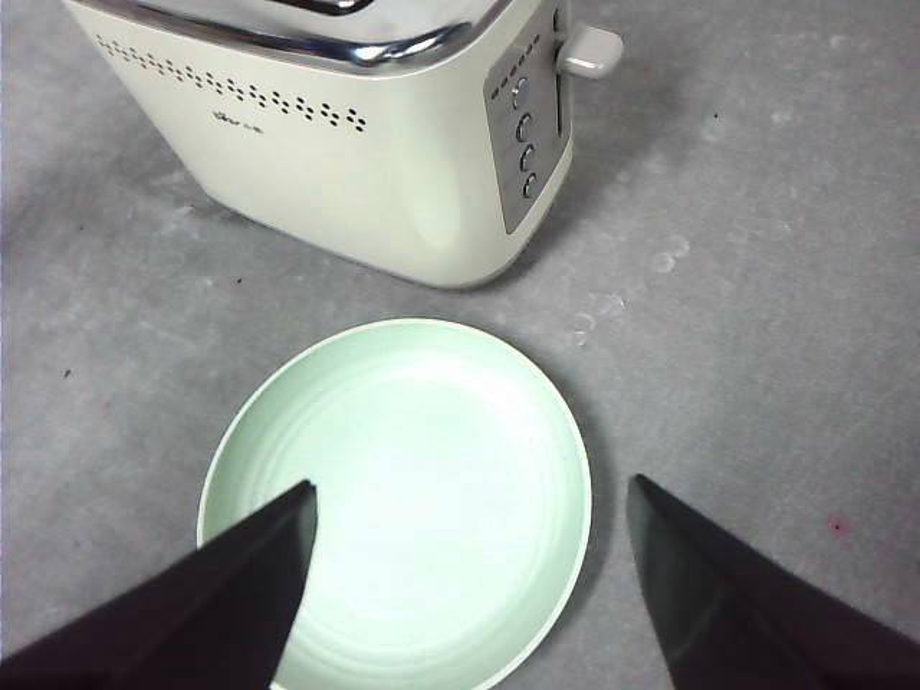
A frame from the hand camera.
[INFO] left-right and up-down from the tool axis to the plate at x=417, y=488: 3.0 centimetres to the left, then 12.7 centimetres down
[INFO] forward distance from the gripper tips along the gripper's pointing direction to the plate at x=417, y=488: 19.3 centimetres
